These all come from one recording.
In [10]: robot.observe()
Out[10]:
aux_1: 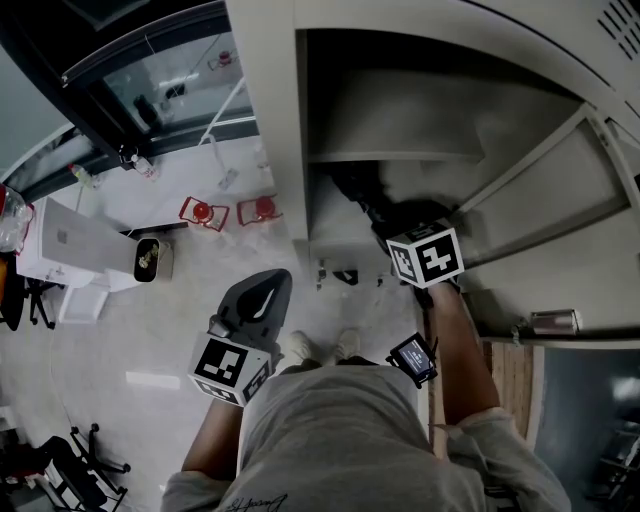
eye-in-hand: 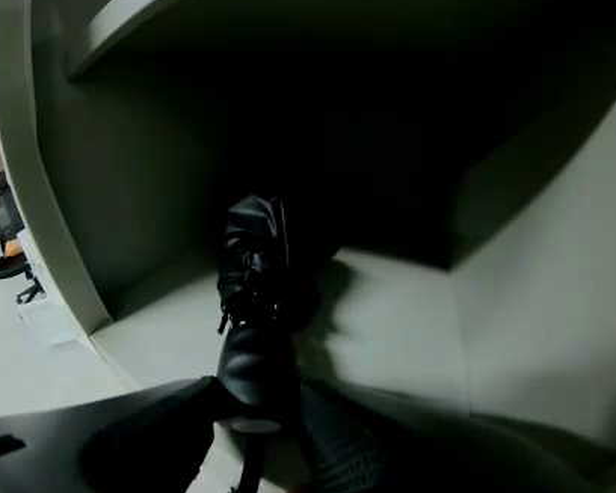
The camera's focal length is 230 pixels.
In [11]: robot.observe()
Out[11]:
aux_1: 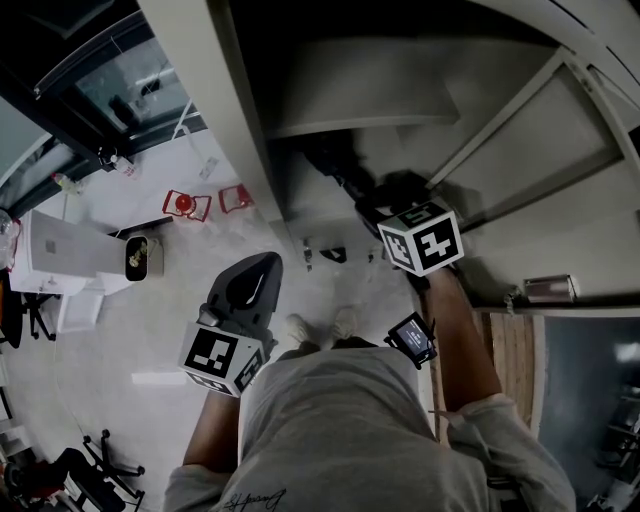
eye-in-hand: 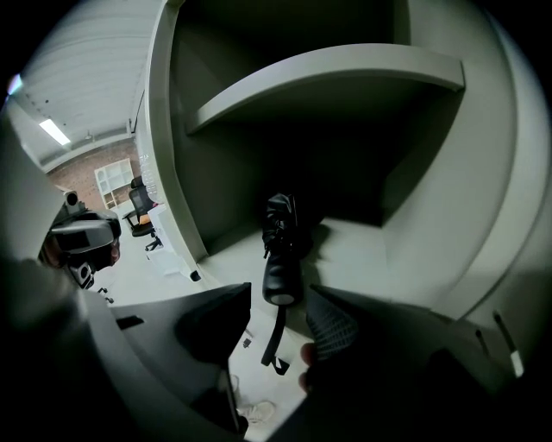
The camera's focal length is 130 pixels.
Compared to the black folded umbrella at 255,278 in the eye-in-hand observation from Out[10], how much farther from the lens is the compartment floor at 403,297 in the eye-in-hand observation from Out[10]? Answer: 3.8 inches.
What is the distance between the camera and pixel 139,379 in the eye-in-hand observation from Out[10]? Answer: 4.0 inches.
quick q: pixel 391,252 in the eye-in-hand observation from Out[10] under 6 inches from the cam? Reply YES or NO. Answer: NO.
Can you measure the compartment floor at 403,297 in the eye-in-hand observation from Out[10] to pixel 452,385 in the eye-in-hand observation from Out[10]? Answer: 3.6 inches.
